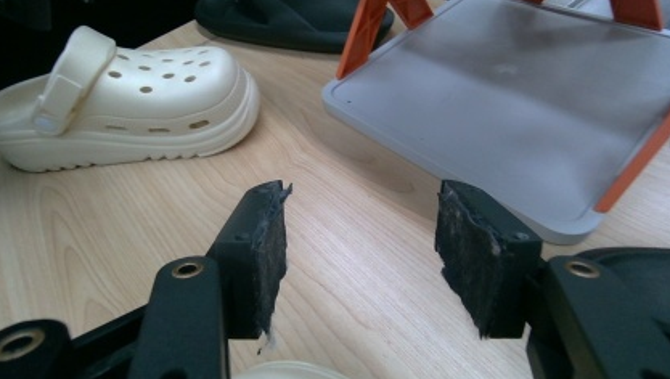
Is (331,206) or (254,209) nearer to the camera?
(254,209)

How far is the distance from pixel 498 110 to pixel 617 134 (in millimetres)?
83

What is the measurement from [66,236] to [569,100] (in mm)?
423

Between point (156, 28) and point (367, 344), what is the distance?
0.526 metres

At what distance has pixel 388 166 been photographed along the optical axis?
0.911 ft

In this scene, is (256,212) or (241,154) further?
(241,154)

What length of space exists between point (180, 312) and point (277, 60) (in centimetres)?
37.8

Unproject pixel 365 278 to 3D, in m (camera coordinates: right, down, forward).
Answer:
(0.020, 0.057, 0.223)

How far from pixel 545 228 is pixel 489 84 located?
14.9 cm

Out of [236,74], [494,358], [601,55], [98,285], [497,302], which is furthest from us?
[601,55]

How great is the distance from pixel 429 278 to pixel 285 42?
0.306 m

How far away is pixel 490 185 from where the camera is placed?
24.2cm

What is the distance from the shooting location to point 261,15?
0.405 meters

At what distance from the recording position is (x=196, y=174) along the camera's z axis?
302 millimetres

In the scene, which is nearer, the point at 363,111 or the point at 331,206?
the point at 331,206

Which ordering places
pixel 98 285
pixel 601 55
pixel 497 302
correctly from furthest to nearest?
1. pixel 601 55
2. pixel 98 285
3. pixel 497 302

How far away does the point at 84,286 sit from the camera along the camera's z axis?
0.817 ft

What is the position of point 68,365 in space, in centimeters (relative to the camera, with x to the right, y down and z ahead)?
(-4.2, 2.8, 5.5)

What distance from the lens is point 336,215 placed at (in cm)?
25.6

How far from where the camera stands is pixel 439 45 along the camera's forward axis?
351 mm

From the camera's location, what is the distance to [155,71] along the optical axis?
285mm

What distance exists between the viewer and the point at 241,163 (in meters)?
0.303

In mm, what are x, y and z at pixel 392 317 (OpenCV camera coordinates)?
(34, 76, 206)
